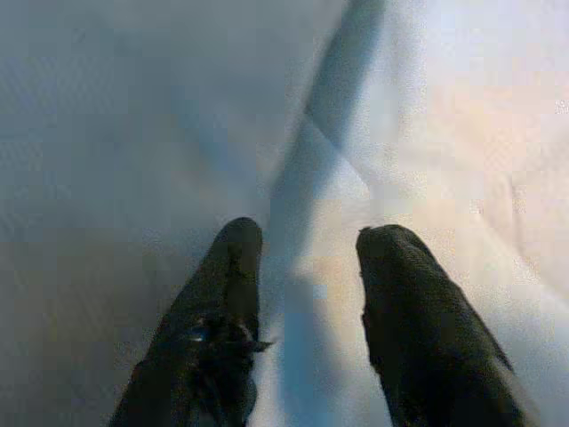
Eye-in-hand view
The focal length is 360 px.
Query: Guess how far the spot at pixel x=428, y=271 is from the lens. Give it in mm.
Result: ~73 mm.
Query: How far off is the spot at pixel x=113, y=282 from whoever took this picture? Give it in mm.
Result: ~82 mm.
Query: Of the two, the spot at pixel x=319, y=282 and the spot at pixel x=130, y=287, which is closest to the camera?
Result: The spot at pixel x=130, y=287.
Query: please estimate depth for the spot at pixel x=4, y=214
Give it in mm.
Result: ~76 mm.
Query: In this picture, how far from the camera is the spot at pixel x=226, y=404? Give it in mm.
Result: ~67 mm.
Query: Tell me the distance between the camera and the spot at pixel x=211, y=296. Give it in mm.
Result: ~69 mm.
